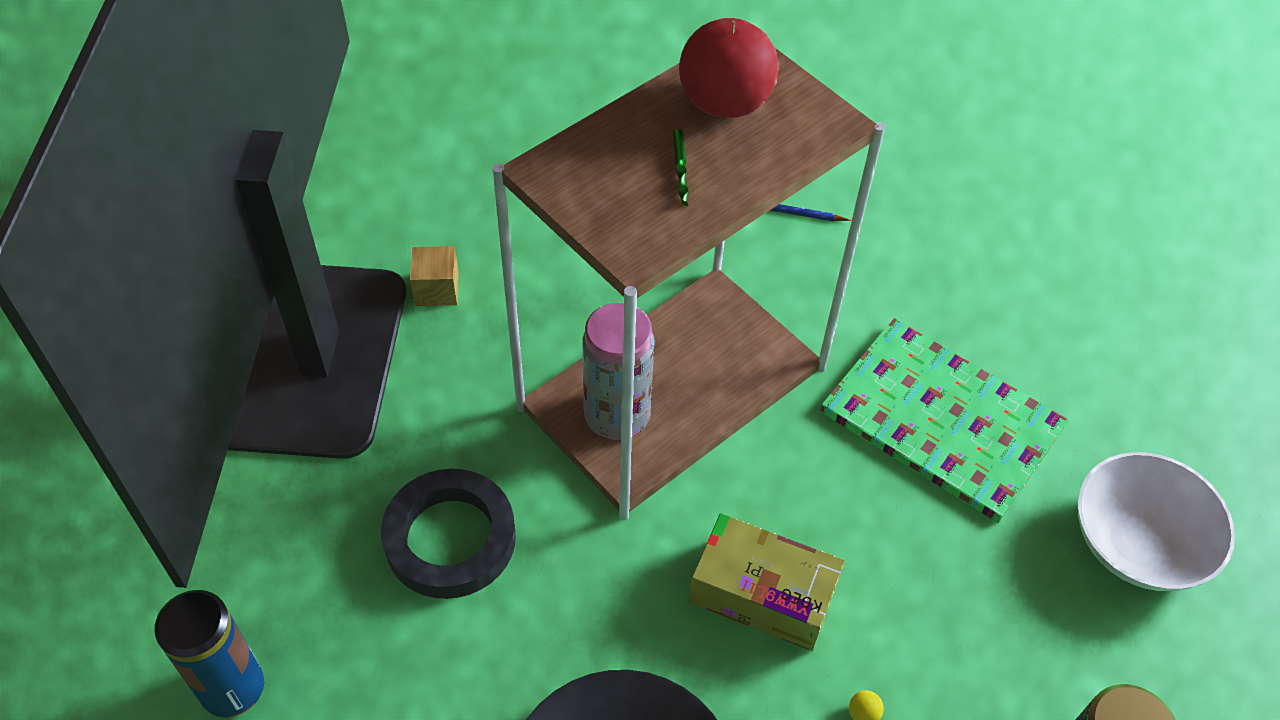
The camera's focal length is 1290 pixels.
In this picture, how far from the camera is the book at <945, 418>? 121.2 centimetres.
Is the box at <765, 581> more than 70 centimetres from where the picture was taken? Yes.
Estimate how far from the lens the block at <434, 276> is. 125.8 centimetres, roughly.
